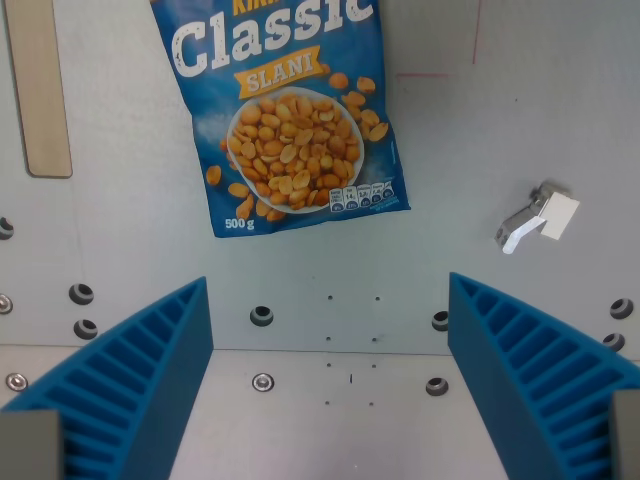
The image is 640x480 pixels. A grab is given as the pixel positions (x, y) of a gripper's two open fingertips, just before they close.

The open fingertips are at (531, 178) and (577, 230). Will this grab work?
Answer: Yes

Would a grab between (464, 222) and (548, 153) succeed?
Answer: No

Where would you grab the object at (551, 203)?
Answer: [[510, 201], [562, 245]]

